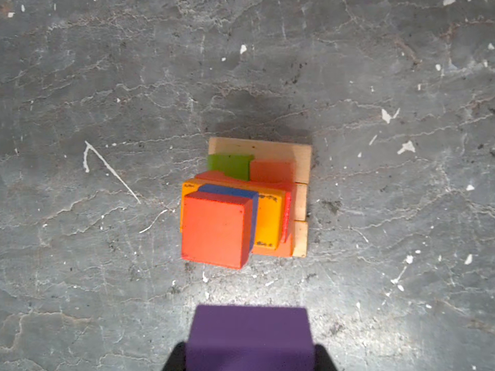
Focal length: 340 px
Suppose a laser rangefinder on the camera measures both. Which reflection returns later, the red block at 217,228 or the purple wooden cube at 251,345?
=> the red block
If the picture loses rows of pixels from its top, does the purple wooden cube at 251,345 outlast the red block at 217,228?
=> yes
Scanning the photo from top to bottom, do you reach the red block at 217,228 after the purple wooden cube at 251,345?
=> no
